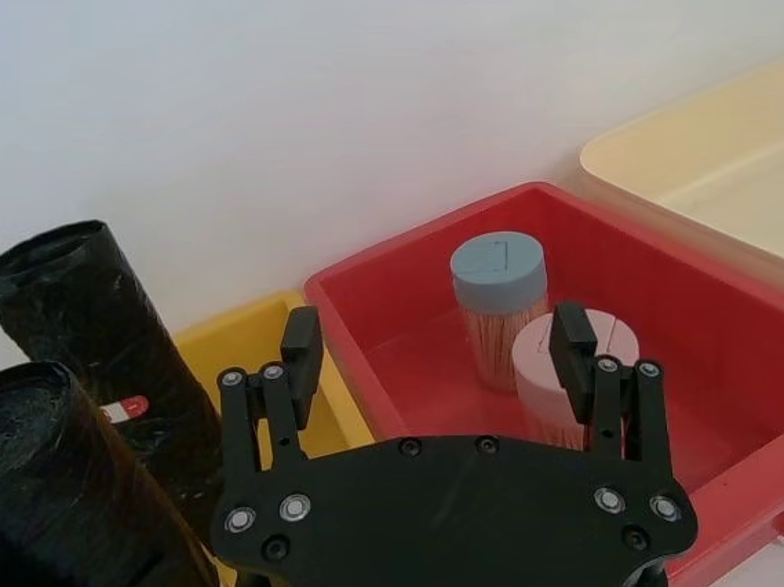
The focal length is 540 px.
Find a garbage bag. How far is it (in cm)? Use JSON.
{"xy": [84, 325], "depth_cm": 20.8}
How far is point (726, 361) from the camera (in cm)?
25.9
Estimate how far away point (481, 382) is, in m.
0.321
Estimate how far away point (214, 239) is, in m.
0.309
